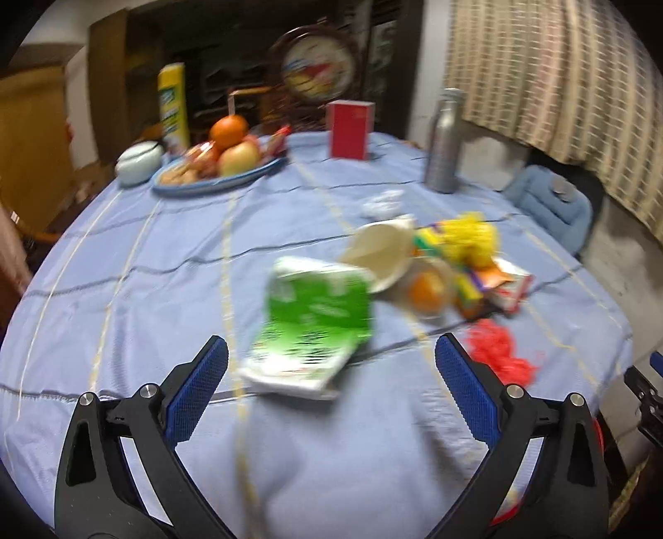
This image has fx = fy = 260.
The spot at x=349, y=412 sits 156 mm from the camera.
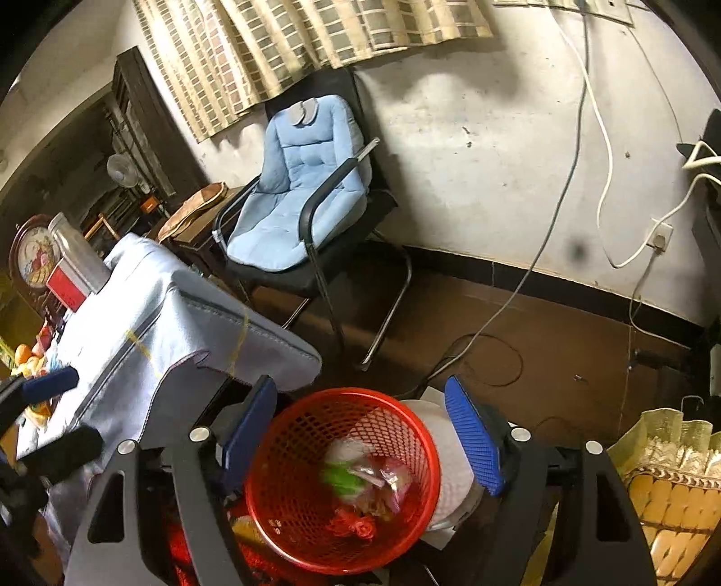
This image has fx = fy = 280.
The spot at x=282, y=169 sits 921 mm from the camera.
